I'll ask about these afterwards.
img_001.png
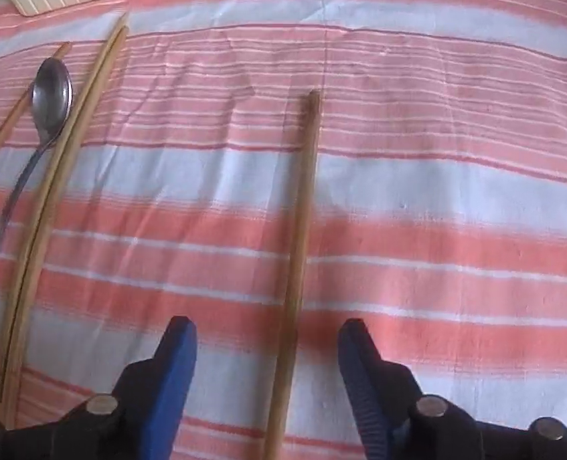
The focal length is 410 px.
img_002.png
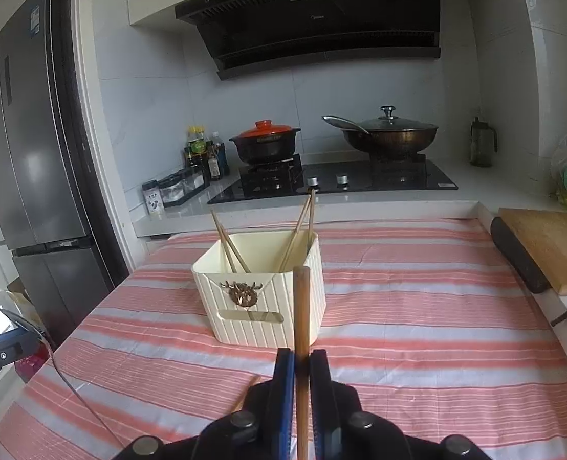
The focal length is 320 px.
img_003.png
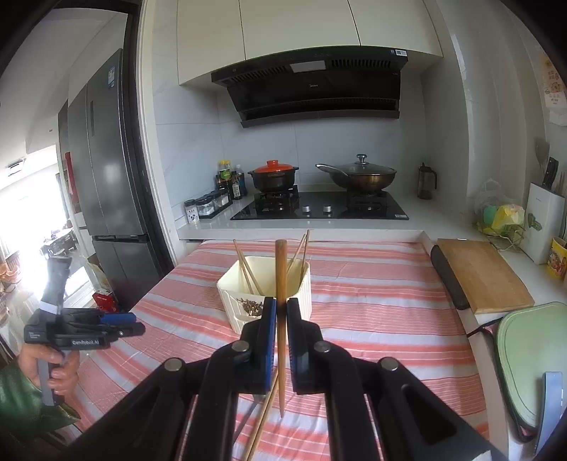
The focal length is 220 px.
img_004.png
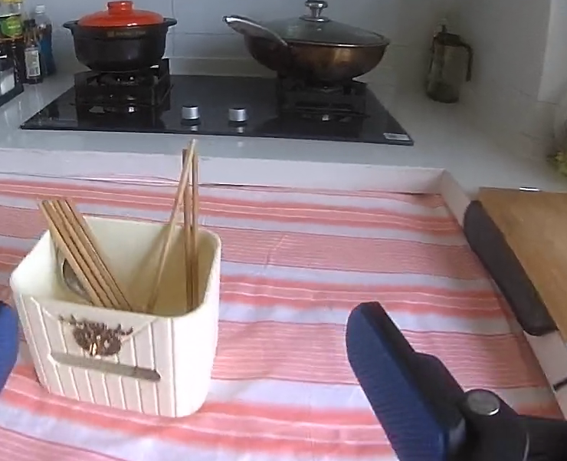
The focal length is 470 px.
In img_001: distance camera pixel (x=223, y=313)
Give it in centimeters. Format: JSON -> {"estimate_cm": 14.3}
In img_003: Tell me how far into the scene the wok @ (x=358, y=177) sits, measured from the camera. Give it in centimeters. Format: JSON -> {"estimate_cm": 80.1}
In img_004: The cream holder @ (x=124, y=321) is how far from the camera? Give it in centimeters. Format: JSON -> {"estimate_cm": 32.6}
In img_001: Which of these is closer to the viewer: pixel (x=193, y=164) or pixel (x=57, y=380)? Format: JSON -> {"estimate": "pixel (x=57, y=380)"}
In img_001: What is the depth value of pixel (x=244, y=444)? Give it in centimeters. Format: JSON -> {"estimate_cm": 12.3}
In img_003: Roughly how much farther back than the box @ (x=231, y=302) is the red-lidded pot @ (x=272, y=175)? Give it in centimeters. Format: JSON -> {"estimate_cm": 56.8}
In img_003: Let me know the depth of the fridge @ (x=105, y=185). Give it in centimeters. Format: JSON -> {"estimate_cm": 89.7}
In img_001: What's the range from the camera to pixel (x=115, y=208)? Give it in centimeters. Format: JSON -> {"estimate_cm": 16.6}
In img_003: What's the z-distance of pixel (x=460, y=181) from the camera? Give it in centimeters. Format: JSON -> {"estimate_cm": 64.1}
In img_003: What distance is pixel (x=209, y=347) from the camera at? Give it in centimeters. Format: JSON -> {"estimate_cm": 40.7}
